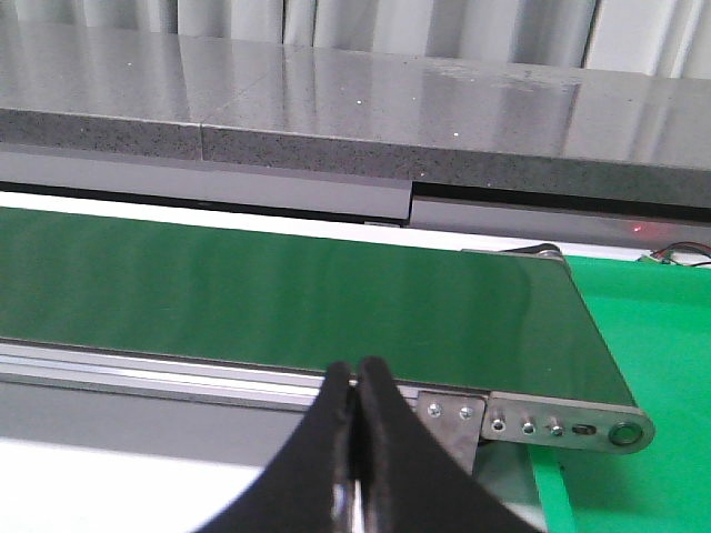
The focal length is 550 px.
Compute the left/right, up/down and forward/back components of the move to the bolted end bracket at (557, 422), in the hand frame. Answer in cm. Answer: 9.6cm to the right; 10.1cm down; 12.6cm forward
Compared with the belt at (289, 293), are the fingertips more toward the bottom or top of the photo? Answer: bottom
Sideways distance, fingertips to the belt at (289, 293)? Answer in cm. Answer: 4.4cm to the left
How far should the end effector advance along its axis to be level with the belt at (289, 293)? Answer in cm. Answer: 21.0cm
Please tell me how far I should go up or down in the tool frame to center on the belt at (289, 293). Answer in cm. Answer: 7.1cm down
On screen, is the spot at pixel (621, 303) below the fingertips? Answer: no
